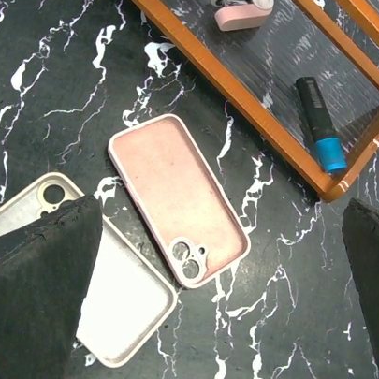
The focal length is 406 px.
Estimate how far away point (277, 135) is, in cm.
40.1
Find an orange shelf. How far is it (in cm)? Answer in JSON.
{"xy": [259, 109], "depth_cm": 40.3}
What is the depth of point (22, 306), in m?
0.092
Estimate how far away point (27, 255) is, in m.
0.095
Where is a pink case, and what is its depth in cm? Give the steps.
Location: (178, 197)
Opposite edges: (139, 124), (220, 273)
Span in pixels = √((220 - 139)² + (273 - 124)²) = 170 px
True span ≈ 15.3 cm
Distance from the camera = focal length × true span / span in pixels = 406 × 15.3 / 170 = 36.5 cm
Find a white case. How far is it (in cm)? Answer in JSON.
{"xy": [120, 295], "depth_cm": 32.4}
